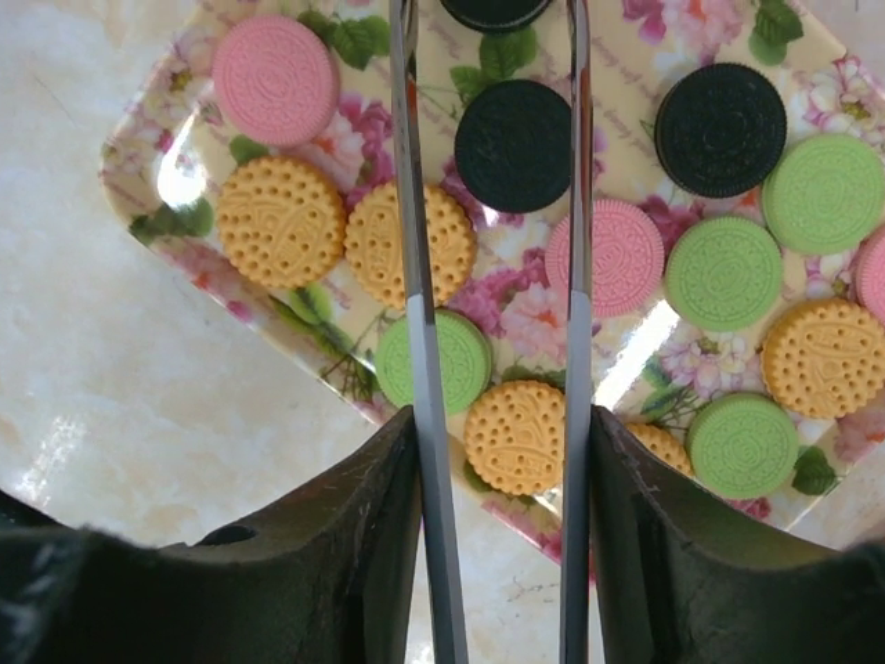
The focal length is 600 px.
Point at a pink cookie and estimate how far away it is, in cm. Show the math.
Position in the image: (277, 82)
Opposite edges: (227, 33), (322, 128)
Size in pixels = √((322 - 227)² + (128 - 33)²) = 134 px
Physical size ≈ 4.6 cm
Depth = focal length · physical size / size in pixels = 600 · 4.6 / 134 = 20.6 cm
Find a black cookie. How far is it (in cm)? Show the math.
Position in the image: (721, 125)
Opposite edges: (720, 64), (720, 197)
Size in pixels = 197 - 64 = 133 px
Physical size ≈ 4.5 cm
Depth = focal length · physical size / size in pixels = 600 · 4.5 / 133 = 20.3 cm
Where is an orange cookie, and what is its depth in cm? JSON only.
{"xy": [375, 220], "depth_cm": 21.8}
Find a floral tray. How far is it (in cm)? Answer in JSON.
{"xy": [668, 365], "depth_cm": 24.1}
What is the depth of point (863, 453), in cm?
23.6
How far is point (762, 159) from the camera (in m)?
0.212
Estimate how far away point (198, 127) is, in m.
0.224
